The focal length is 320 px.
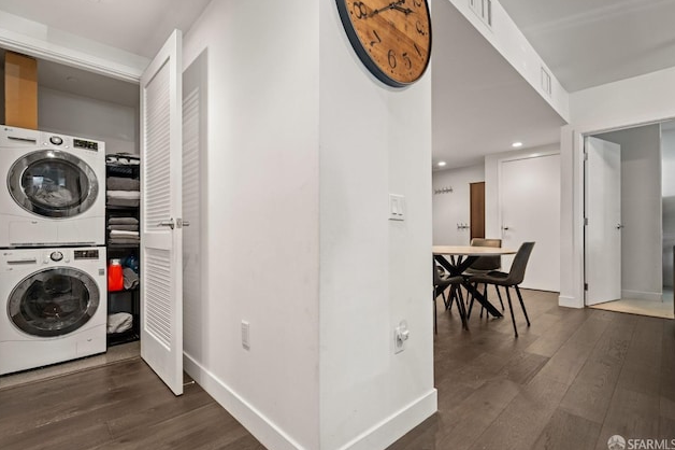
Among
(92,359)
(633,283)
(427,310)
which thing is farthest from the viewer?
(633,283)

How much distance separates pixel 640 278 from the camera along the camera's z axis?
444 centimetres

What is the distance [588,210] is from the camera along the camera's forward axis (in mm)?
3908

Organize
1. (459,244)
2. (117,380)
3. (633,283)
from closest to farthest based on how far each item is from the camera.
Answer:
(117,380) < (633,283) < (459,244)

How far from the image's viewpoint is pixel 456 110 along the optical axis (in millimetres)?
3670

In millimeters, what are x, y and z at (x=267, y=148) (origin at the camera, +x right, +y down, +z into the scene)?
(-315, -343, 1439)

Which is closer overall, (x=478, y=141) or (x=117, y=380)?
(x=117, y=380)

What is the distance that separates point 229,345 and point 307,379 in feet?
2.27

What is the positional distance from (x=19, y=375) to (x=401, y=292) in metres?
2.61

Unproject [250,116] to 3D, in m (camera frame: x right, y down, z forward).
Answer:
(-0.42, -0.52, 1.55)

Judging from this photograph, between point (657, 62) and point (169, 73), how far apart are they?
14.4 feet

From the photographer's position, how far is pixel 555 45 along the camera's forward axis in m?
2.85

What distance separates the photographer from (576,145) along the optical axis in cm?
389

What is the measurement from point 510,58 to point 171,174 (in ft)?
8.43

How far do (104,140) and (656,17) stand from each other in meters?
4.93

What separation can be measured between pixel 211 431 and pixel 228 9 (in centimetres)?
216

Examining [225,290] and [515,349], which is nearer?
[225,290]

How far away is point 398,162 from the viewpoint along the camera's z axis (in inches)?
58.4

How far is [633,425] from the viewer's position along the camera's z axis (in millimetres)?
1524

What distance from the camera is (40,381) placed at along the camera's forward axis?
207 centimetres

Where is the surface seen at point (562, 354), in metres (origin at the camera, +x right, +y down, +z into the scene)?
(1.66, 0.96, 2.39)

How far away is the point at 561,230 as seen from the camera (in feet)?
13.2
